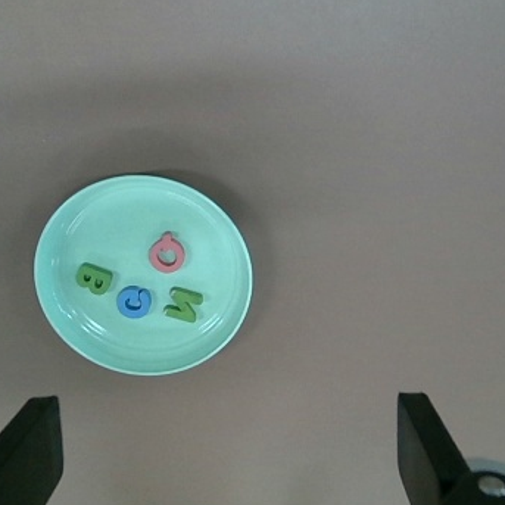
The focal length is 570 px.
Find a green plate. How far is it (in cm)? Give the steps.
Pixel: (143, 279)
Edges: (45, 226), (240, 324)
Size in the image = sqrt((240 - 45)^2 + (324 - 226)^2) = 218 px
Physical size ≈ 19.8 cm
Depth = focal length * physical size / size in the image = 570 * 19.8 / 218 = 51.8 cm
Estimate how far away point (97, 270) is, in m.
0.534
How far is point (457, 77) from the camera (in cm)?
49.9
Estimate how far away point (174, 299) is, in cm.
54.3
